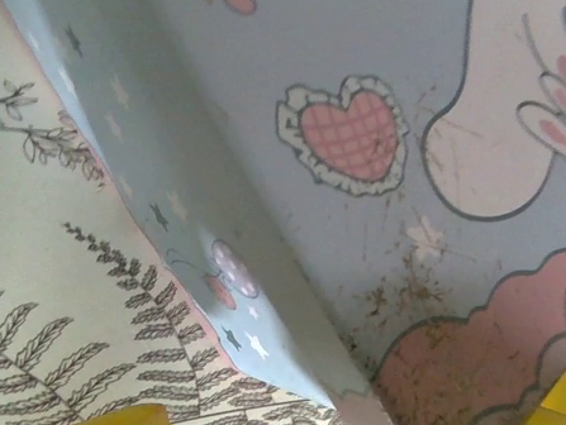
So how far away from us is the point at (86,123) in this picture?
10.9 centimetres.
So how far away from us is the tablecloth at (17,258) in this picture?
11.0 centimetres.
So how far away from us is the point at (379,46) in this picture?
6.7 centimetres.
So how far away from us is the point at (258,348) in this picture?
9.6 centimetres.
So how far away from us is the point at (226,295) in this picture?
9.4 centimetres.
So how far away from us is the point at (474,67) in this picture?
7.4 centimetres.
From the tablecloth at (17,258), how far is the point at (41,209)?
1.2 centimetres.
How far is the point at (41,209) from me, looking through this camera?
11.4 centimetres.
